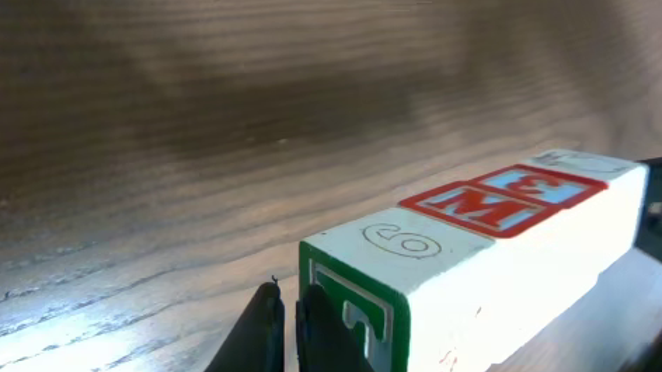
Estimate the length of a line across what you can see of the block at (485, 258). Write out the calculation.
Physical size ≈ 4.2 cm
Edges: (455, 182), (520, 346)
Apparent size = √((520 − 455)² + (346 − 182)²) = 176 px
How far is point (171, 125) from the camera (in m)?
0.148
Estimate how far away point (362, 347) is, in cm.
8.5
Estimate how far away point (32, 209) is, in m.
0.126
